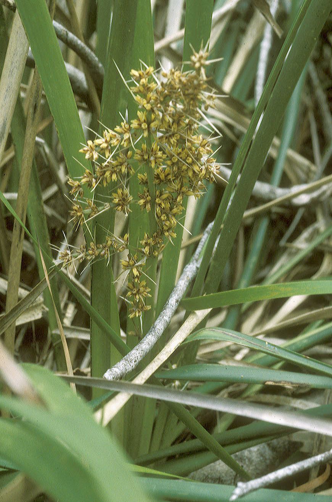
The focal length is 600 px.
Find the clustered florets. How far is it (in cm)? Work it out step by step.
Pixel: (152, 164)
Edge pixels: (130, 315), (194, 52)
Span in pixels = √((194 − 130)² + (315 − 52)²) = 271 px
Real span ≈ 12.5 cm
Distance = focal length × real span / span in pixels = 600 × 12.5 / 271 = 27.7 cm
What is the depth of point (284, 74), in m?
0.285
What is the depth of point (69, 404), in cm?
20.3
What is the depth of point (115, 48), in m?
0.284
